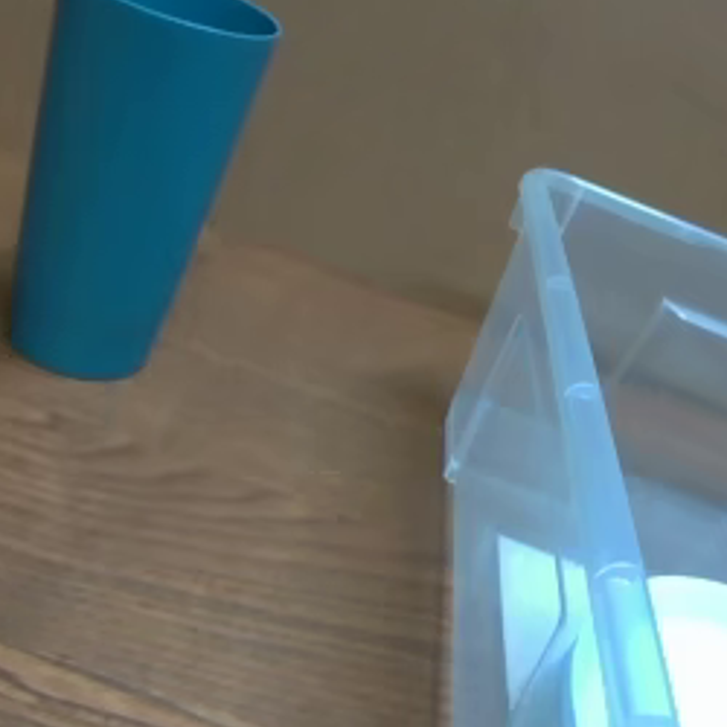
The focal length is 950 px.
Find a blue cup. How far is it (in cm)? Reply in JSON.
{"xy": [164, 42], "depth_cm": 33.7}
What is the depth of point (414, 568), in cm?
38.9
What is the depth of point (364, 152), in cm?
58.5
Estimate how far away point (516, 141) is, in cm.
57.2
